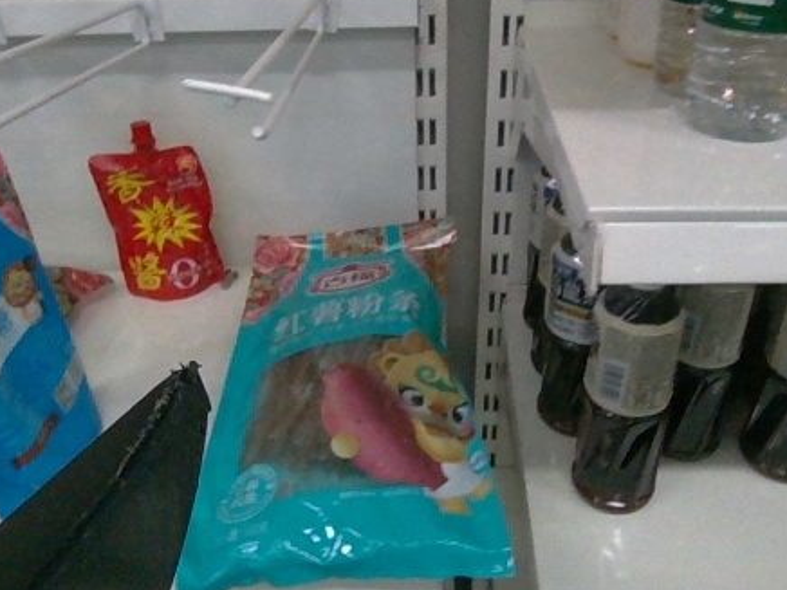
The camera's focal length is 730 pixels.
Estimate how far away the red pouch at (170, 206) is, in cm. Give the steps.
Actual size ≈ 9.2 cm
Edge pixels: (113, 224), (209, 194)
Size in pixels = √((209 - 113)² + (224 - 194)²) = 101 px
Distance from the camera = focal length · actual size / size in pixels = 730 · 9.2 / 101 = 66.5 cm
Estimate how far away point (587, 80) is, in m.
0.510
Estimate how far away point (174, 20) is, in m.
0.599
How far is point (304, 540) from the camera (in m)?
0.429
